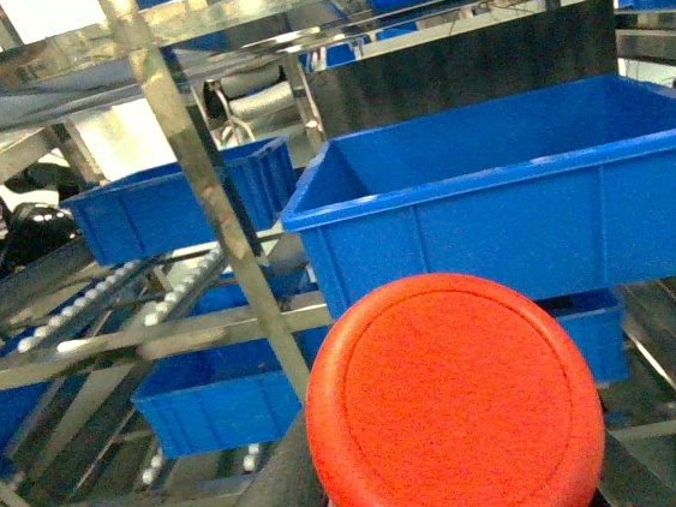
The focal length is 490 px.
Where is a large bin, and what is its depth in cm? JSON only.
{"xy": [587, 184], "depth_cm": 47.0}
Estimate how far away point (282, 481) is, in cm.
6.5
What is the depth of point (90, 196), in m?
1.04
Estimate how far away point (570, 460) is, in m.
0.06
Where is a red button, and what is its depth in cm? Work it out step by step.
Position in the image: (454, 404)
Endpoints: (309, 395), (597, 395)
Size in the image = 597 - 309 = 288 px
Actual size ≈ 3.9 cm
Depth = focal length × actual size / size in the image = 490 × 3.9 / 288 = 6.6 cm
